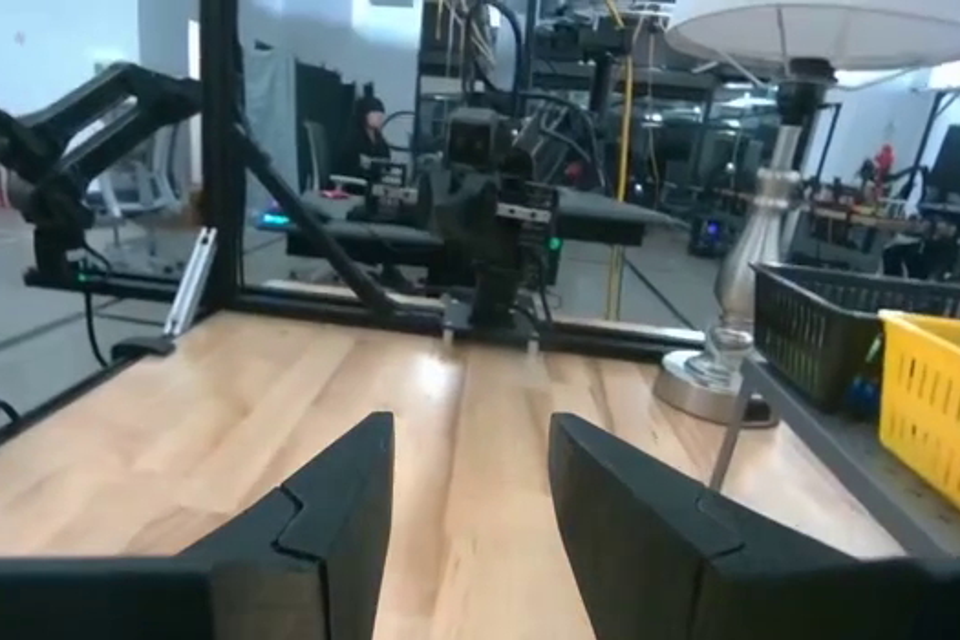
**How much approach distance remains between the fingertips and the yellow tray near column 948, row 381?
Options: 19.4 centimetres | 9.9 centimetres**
9.9 centimetres

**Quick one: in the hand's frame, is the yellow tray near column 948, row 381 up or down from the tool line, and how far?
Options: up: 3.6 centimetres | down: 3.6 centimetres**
down: 3.6 centimetres

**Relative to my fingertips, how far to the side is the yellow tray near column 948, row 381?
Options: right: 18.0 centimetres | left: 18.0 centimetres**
right: 18.0 centimetres

